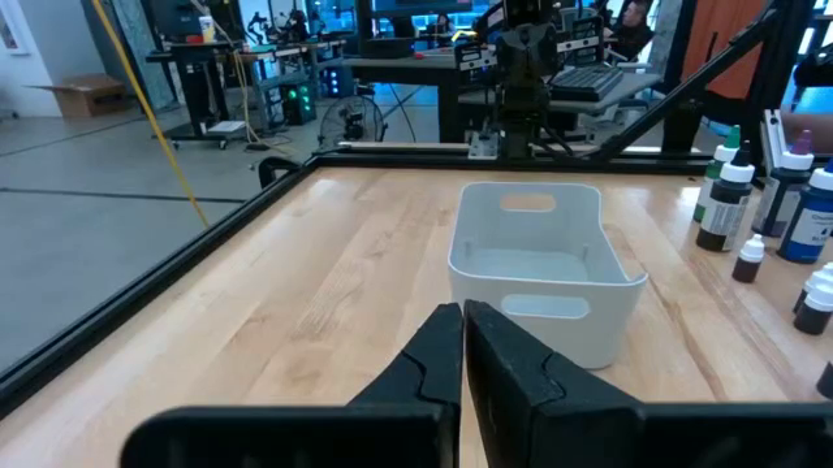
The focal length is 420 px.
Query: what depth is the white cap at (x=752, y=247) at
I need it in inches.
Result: 16.1 in, roughly.
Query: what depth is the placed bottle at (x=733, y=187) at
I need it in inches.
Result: 17.3 in, roughly.
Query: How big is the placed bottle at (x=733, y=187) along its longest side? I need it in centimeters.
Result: Probably 12.6 cm.
